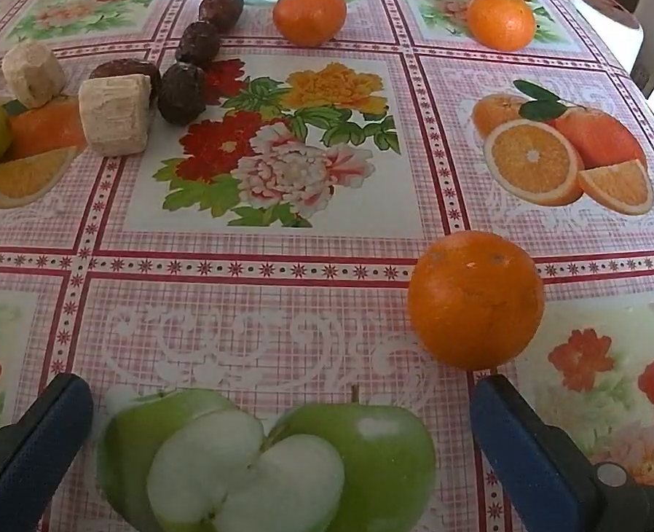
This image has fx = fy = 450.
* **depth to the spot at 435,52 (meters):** 0.197
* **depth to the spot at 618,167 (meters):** 0.163
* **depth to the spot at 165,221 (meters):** 0.136
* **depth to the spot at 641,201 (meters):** 0.153
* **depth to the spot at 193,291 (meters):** 0.125
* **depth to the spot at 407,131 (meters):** 0.166
